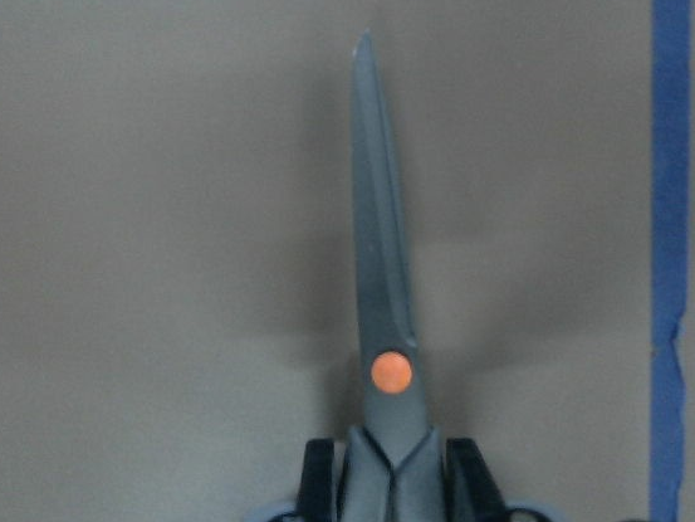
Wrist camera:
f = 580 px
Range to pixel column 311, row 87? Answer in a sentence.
Seen from the camera, pixel column 311, row 87 lies at a depth of 15.2 cm.
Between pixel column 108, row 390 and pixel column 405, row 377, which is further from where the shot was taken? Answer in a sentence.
Of pixel column 405, row 377 and pixel column 108, row 390, the more distant from the viewpoint is pixel column 108, row 390.
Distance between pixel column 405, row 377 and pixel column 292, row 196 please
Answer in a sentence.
The 3D distance between pixel column 405, row 377 and pixel column 292, row 196 comes to 5.6 cm.
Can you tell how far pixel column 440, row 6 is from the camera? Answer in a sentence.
The image puts pixel column 440, row 6 at a depth of 14.8 cm.
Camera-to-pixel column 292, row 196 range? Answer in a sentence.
The z-distance from the camera to pixel column 292, row 196 is 15.6 cm.
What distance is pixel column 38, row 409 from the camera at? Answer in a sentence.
The image puts pixel column 38, row 409 at a depth of 16.6 cm.
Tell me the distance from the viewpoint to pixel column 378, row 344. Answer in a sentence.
Pixel column 378, row 344 has a depth from the camera of 14.4 cm.
